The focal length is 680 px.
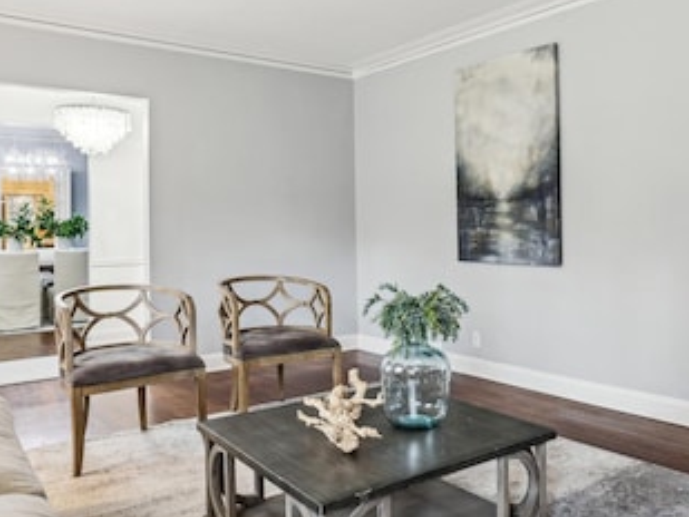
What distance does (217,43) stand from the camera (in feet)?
18.0

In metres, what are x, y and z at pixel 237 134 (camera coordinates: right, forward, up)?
(-0.84, 5.71, 1.02)

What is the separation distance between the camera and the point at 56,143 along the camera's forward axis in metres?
10.4

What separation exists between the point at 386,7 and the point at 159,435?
9.86ft

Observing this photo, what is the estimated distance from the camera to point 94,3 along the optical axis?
4579 millimetres

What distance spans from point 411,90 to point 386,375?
3.57 metres

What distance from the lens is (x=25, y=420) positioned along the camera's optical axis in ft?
14.5

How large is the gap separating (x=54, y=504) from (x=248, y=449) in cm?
116

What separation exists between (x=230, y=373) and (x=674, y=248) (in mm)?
3425

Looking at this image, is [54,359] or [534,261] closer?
[534,261]

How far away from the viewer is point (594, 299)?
4.11m

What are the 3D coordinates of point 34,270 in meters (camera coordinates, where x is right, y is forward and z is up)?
(-3.43, 8.27, -0.12)

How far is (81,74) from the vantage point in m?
5.08

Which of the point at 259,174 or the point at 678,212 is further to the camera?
the point at 259,174

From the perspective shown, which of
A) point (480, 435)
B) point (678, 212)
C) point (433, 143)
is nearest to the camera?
point (480, 435)

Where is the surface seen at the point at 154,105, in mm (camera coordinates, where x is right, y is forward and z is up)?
(-1396, 5354, 1165)

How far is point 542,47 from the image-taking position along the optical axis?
4306mm

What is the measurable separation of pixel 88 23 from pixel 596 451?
14.2 ft

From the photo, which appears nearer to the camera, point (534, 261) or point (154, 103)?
point (534, 261)

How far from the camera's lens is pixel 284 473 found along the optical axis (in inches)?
82.9

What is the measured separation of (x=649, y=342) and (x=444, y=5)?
2.55 m

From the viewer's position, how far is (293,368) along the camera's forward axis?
5555 millimetres

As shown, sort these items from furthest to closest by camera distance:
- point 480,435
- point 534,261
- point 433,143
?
point 433,143
point 534,261
point 480,435
